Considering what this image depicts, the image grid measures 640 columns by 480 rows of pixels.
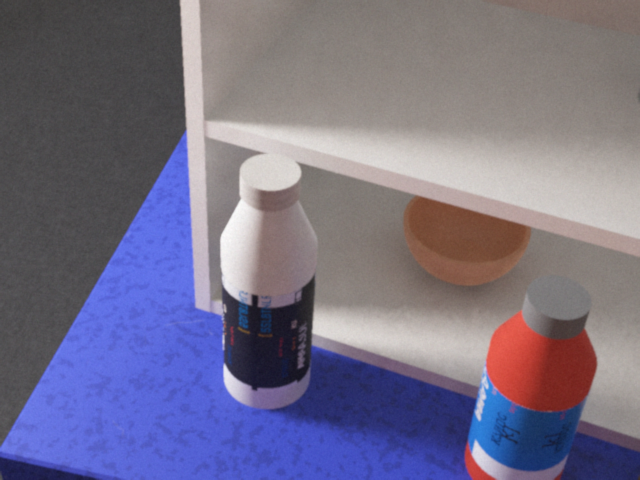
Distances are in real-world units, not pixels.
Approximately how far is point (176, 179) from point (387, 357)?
0.23 meters

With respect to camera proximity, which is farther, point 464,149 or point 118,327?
point 118,327

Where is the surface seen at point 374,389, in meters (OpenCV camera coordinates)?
(0.032, 0.087, 0.584)

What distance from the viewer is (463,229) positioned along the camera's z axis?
670 millimetres

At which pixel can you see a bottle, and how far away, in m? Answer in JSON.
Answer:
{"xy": [268, 286], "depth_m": 0.507}

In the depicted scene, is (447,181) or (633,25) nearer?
(447,181)

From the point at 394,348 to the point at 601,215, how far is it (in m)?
0.16

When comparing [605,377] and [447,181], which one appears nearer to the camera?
[447,181]

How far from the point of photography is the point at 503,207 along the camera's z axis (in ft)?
1.62

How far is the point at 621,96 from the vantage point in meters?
0.57

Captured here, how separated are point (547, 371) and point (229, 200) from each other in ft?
0.74

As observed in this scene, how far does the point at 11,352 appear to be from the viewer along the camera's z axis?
1.61 metres

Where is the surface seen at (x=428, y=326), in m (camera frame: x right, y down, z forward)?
(0.066, 0.053, 0.611)

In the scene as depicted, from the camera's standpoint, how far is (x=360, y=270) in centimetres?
64.7

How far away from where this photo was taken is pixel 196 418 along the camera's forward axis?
56.2cm

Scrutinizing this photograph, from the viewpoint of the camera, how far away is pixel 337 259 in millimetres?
654

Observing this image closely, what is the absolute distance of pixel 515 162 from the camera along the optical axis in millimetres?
516

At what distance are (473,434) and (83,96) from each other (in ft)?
5.94
